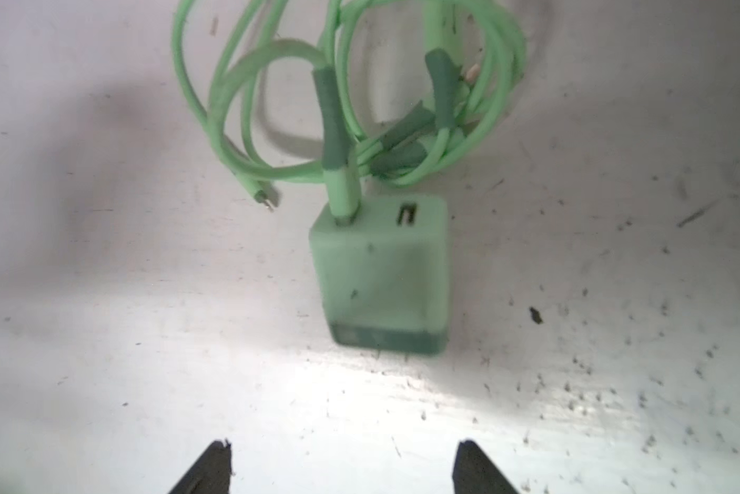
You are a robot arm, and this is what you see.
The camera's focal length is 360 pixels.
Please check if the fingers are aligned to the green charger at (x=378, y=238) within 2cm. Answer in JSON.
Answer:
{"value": false}
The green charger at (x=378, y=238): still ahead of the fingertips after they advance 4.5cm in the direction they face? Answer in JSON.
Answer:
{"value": false}
